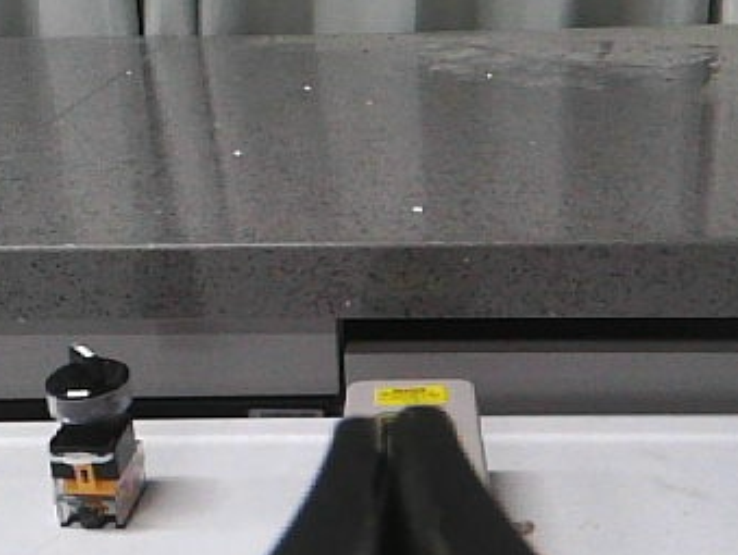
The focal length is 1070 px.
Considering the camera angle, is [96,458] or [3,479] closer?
[96,458]

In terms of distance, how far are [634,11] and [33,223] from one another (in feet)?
2.505

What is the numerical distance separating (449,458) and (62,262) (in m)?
0.447

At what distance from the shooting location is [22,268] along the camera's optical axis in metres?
0.522

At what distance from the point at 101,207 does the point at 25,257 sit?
0.224 ft

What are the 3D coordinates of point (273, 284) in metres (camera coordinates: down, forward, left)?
(0.003, 0.521, 0.046)

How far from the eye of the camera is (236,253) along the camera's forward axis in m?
0.516

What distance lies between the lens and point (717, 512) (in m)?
0.470

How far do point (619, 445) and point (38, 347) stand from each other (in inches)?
11.49

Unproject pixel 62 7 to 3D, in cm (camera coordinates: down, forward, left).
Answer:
(-28.2, 110.8, 32.0)

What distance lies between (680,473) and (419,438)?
0.422 m

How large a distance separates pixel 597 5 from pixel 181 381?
73.1 cm

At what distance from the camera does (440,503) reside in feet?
0.304

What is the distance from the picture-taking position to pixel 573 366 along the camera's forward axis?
54.1 centimetres

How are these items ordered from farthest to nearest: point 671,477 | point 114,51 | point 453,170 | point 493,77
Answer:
point 114,51 > point 493,77 > point 453,170 > point 671,477

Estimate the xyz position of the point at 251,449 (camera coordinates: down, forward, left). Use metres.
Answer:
(0.083, 0.531, 0.057)

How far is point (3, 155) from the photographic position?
68.6cm

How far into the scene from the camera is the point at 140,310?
0.529 metres

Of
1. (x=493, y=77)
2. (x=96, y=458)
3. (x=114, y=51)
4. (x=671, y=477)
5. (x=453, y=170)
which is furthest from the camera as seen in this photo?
(x=114, y=51)

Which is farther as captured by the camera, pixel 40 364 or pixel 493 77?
pixel 493 77

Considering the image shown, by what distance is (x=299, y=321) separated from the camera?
1.755 feet

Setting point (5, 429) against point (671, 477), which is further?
point (5, 429)

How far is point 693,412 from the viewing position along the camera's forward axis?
548mm
